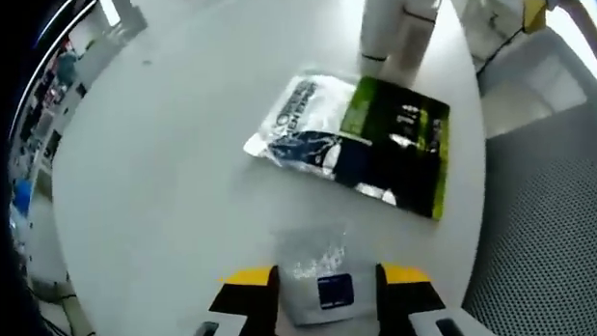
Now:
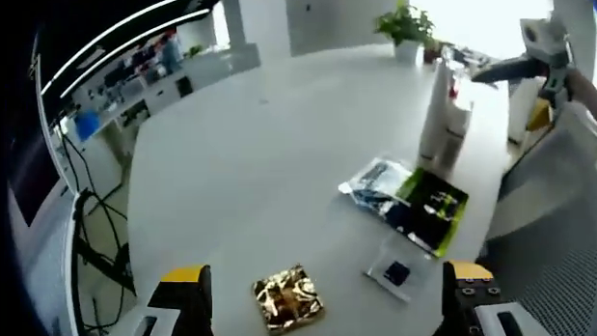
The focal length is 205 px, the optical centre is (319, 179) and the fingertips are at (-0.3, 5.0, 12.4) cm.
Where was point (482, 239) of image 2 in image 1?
[483, 172]
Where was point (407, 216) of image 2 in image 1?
[371, 163]
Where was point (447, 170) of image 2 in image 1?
[412, 72]
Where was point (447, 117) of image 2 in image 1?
out of view
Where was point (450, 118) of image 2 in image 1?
out of view
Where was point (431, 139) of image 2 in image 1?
[380, 30]
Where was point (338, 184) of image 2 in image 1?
[244, 143]
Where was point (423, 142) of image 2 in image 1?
[367, 37]
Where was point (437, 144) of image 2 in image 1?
[391, 36]
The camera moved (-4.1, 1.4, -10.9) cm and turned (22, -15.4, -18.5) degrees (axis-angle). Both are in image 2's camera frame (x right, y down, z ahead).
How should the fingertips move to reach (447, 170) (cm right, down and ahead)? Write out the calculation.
Same point in image 1: (412, 72)
Lens distortion: too large to triangulate
Depth ≈ 26.2 cm
Right of the camera ≈ 19.1 cm
Down from the camera ≈ -1.3 cm
From the fingertips = (right, down, depth) - fingertips = (19.1, -1.3, 26.2) - (-0.3, 5.0, 12.4) = (19.4, -6.3, 13.8) cm
If I closed now, would that point be between the fingertips? no
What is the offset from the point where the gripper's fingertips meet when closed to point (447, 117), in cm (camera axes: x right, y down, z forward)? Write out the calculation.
Same point in image 1: out of view, so can't triangulate
Depth ≈ 21.8 cm
Right of the camera ≈ 16.6 cm
Down from the camera ≈ -8.0 cm
From the fingertips = (right, down, depth) - fingertips = (16.6, -8.0, 21.8) - (-0.3, 5.0, 12.4) = (16.9, -13.0, 9.4) cm
If I closed now, would that point be between the fingertips? no
